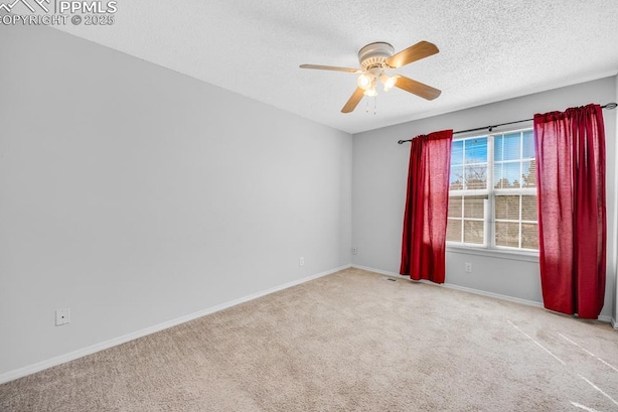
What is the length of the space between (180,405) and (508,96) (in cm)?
431

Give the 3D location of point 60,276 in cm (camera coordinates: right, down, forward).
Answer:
(-187, 53, 199)

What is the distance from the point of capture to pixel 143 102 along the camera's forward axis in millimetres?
2391

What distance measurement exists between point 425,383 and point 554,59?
2.92 metres

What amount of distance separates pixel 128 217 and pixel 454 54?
318 centimetres

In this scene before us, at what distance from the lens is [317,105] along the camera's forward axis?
3.43 meters

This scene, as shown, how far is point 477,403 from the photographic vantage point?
5.12ft

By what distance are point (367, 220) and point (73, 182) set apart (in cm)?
389

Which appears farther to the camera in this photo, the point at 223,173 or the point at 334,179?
the point at 334,179

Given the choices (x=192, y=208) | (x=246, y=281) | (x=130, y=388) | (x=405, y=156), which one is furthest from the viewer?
(x=405, y=156)

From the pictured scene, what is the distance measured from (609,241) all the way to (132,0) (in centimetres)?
461

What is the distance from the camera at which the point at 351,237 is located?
485 cm

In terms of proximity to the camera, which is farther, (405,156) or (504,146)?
(405,156)

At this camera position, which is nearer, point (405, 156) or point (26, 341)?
point (26, 341)

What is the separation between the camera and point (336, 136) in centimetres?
453

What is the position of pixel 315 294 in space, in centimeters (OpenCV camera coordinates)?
(9, 116, 341)

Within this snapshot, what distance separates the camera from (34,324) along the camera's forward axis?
1.89m

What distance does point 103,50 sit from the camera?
2.17 meters

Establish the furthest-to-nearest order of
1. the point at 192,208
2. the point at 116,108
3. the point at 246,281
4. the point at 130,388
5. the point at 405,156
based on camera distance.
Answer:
the point at 405,156 → the point at 246,281 → the point at 192,208 → the point at 116,108 → the point at 130,388

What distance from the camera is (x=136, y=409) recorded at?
1546 millimetres

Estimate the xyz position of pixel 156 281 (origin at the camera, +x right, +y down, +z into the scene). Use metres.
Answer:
(-1.43, 0.71, 2.48)

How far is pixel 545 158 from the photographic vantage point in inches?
113

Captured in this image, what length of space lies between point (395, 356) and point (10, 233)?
2.90 meters
